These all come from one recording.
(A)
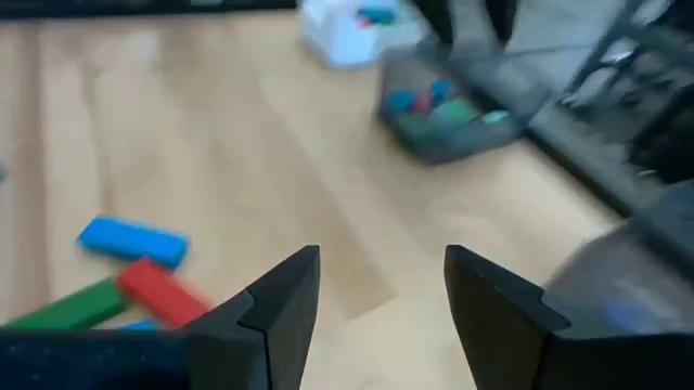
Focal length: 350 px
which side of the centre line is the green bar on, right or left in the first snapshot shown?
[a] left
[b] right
a
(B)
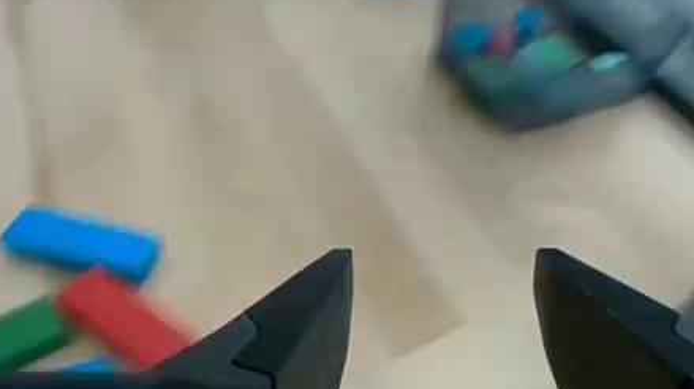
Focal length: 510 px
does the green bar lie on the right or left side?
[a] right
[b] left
b
